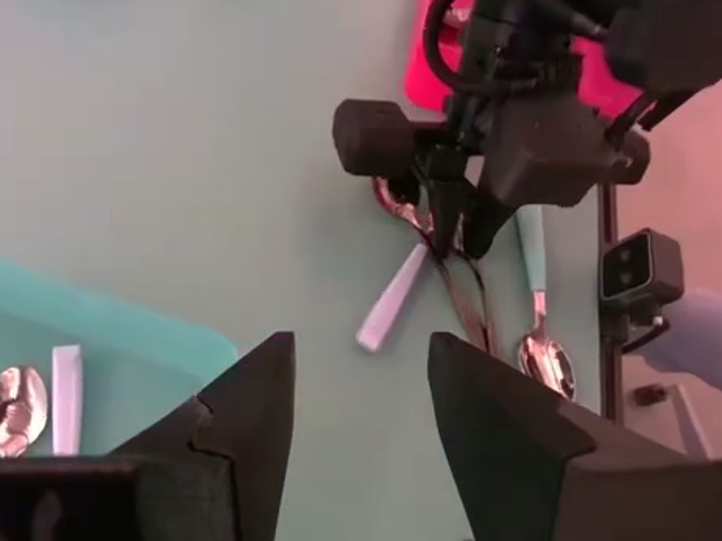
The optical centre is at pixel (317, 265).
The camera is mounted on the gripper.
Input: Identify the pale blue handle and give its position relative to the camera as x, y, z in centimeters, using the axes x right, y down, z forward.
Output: (15.6, -0.8, 36.3)
